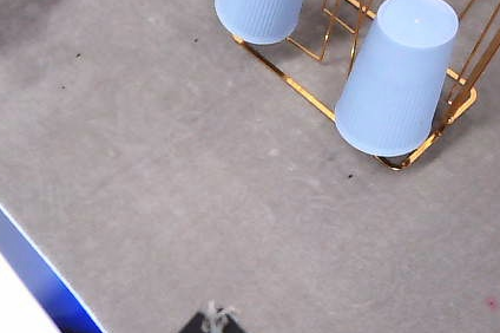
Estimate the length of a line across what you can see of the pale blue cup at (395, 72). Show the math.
True span ≈ 6.7 cm
Edge pixels: (357, 55), (440, 92)
Apparent span = √((440 − 357)² + (92 − 55)²) = 91 px
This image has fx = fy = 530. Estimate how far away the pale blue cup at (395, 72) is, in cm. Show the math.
Distance from the camera = focal length × true span ÷ apparent span = 530 × 6.7 ÷ 91 = 39.0 cm
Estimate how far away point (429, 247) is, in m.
0.461
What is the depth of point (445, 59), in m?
0.376
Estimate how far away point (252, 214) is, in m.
0.475
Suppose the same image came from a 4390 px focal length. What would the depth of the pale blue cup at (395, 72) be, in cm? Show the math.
Distance from the camera = focal length × true span ÷ apparent span = 4390 × 6.7 ÷ 91 = 323.2 cm
